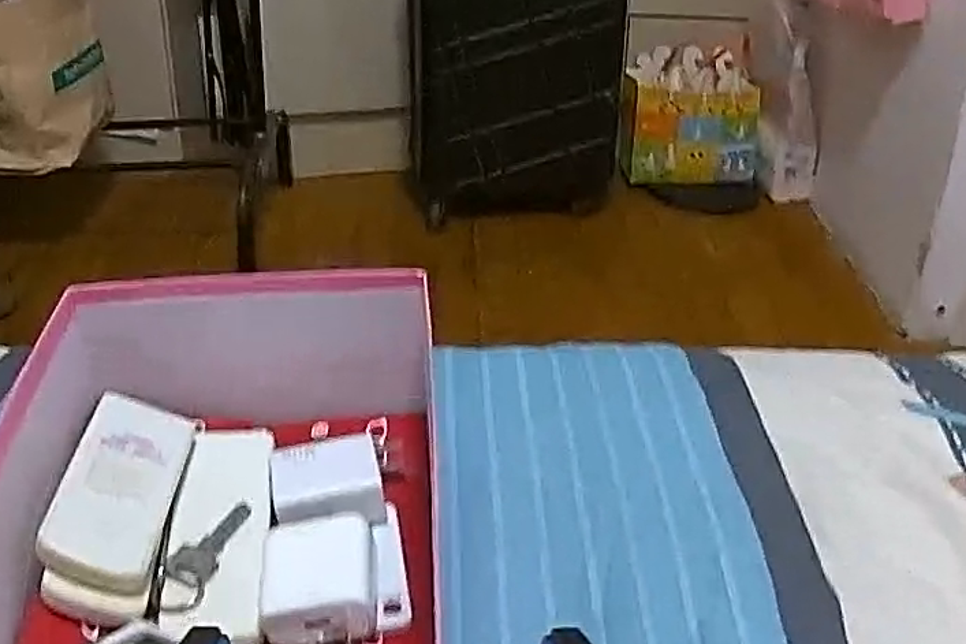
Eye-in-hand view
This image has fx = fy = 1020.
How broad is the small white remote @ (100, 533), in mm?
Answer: Roughly 57 mm.
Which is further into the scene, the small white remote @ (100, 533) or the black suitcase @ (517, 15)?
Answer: The black suitcase.
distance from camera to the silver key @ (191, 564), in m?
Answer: Roughly 0.495 m.
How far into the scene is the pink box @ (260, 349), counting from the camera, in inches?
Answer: Roughly 23.0 in.
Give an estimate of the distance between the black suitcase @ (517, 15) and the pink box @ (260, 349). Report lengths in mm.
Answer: Roughly 1200 mm.
